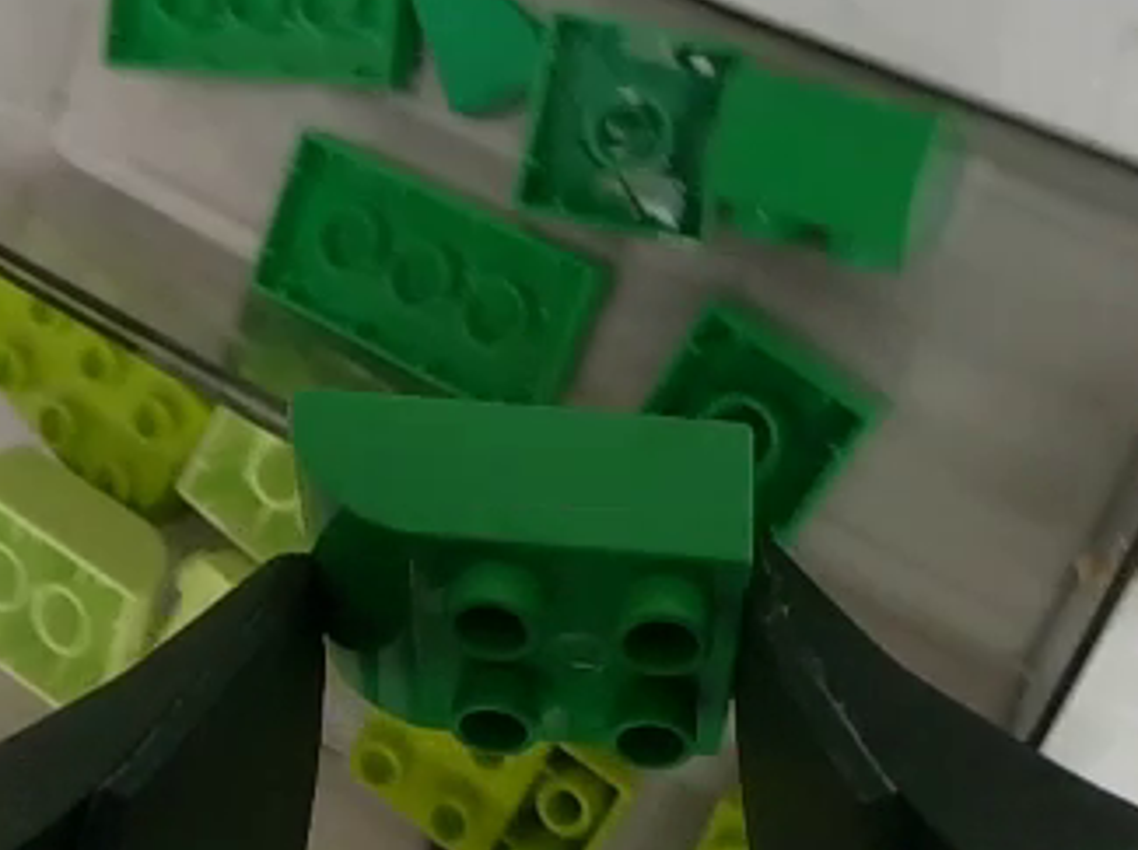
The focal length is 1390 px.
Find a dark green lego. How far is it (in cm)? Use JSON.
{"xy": [540, 568], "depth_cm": 13.1}
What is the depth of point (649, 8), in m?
0.23
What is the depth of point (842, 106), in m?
0.19
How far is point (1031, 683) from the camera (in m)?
0.22
